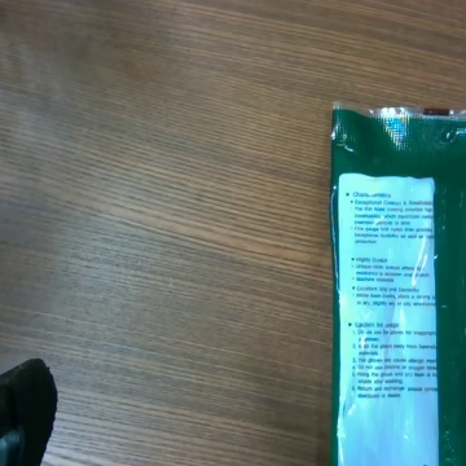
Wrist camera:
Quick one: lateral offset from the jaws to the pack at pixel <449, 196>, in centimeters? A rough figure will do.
Right: 10 cm
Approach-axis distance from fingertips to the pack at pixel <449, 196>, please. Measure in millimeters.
About 148 mm
